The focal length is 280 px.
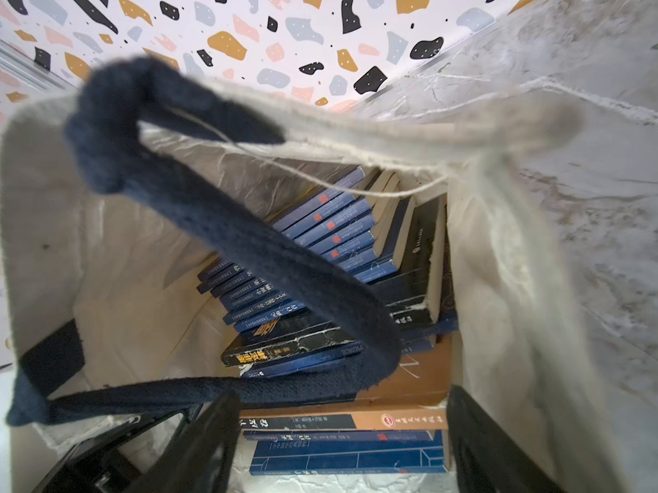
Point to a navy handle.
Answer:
(231, 243)

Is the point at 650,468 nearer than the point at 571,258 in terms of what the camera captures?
Yes

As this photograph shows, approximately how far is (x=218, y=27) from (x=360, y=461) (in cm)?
56.1

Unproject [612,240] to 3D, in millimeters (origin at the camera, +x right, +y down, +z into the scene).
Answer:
(199, -4, 182)

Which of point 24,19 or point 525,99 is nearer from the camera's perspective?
point 525,99

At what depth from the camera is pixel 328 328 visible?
19.7 centimetres

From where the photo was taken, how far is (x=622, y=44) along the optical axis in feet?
0.734

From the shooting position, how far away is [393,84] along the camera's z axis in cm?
44.8

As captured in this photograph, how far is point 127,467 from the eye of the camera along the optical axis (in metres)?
0.208

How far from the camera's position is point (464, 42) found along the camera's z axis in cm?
37.1

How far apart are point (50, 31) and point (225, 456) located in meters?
0.732

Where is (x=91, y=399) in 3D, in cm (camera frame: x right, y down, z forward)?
(-12.2, 7.4, 15.0)

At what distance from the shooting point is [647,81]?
201 millimetres

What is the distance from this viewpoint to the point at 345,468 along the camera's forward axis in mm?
204

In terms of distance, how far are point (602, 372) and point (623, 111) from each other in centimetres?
18.9

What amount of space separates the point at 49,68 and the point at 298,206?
27.50 inches

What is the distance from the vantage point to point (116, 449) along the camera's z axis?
207mm
